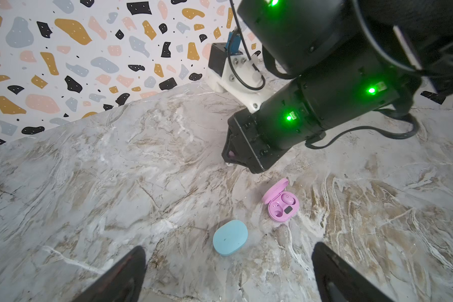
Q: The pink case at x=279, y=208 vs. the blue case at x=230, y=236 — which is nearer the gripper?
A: blue case
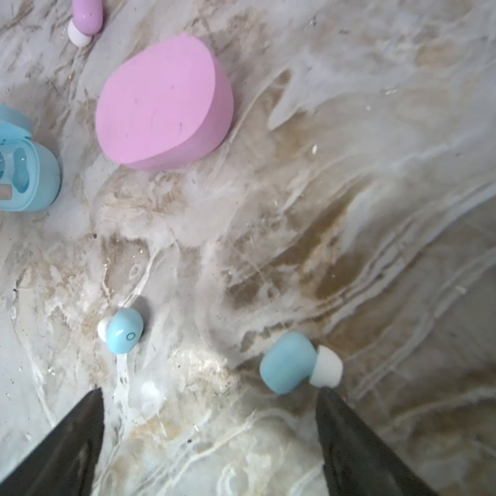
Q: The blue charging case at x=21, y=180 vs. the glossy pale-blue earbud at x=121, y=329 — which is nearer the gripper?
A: glossy pale-blue earbud
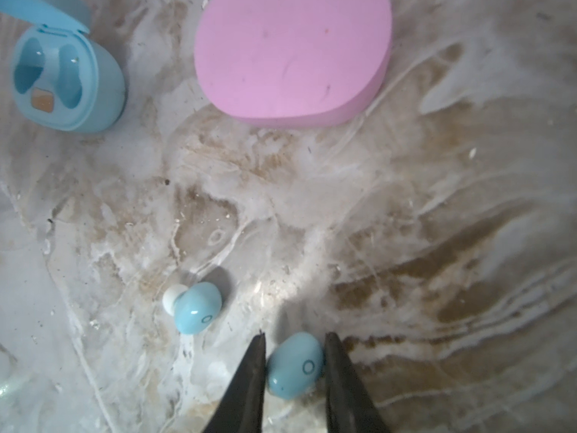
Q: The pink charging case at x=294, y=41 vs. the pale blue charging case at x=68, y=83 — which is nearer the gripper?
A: pink charging case
